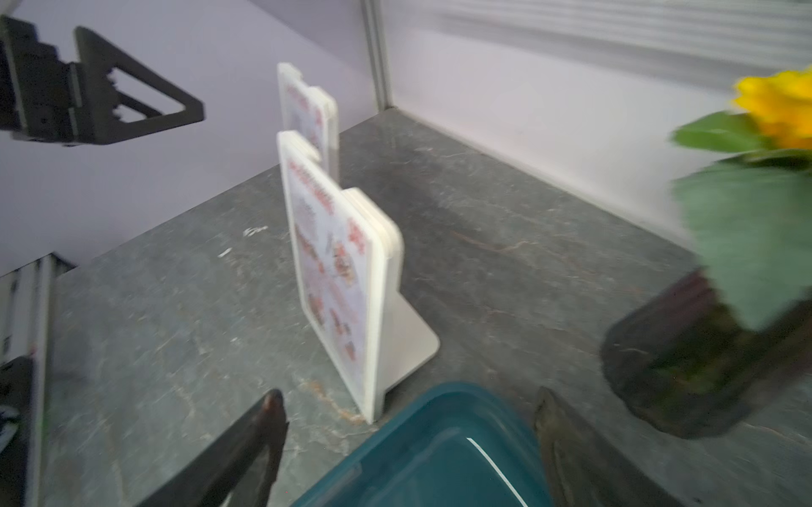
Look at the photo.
1. Fingertips to the otherwise bare white menu holder @ (379, 342), what's the distance? No need to be exact.
11cm
